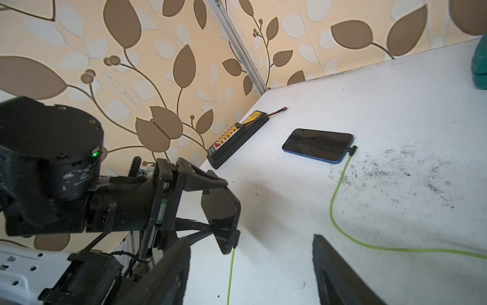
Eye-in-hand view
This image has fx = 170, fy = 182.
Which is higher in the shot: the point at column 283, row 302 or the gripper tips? In the shot, the gripper tips appear higher than the point at column 283, row 302.
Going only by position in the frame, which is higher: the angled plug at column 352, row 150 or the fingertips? In the frame, the angled plug at column 352, row 150 appears higher than the fingertips.
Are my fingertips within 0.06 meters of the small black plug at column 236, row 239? no
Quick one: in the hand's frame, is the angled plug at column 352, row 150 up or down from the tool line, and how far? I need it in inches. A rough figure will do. In the gripper's own frame, the vertical correction needed to align with the angled plug at column 352, row 150 is 2 inches down.
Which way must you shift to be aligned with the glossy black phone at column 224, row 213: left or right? In this image, the glossy black phone at column 224, row 213 sits on the gripper's left.
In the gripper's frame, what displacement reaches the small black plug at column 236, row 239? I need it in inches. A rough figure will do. The hand-frame displacement from the fingertips to the small black plug at column 236, row 239 is 1 inch left, 4 inches down and 4 inches forward.
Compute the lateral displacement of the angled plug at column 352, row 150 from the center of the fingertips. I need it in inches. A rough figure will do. The arm's lateral step to align the jaws with the angled plug at column 352, row 150 is 8 inches right.
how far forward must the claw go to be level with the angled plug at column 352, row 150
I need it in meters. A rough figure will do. Along the gripper's pointing direction, the angled plug at column 352, row 150 lies ahead of the fingertips by 0.22 meters.
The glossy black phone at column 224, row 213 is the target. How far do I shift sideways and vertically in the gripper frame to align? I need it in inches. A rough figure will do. Aligning the claw with the glossy black phone at column 224, row 213 in the gripper frame takes 1 inch left and 4 inches down.
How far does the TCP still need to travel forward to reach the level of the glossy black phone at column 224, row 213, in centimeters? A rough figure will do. Ignoring sideways offset, the glossy black phone at column 224, row 213 is ahead of the fingertips along the tool axis by 12 centimeters.
